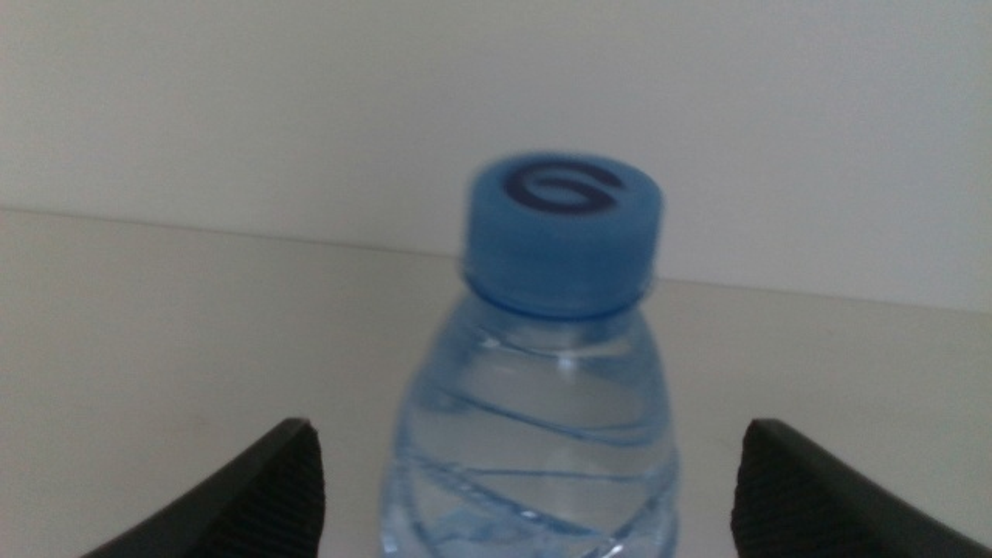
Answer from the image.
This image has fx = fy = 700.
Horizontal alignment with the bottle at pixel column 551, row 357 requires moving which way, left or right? right
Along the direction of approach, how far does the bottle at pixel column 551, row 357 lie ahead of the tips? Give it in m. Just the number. 0.193
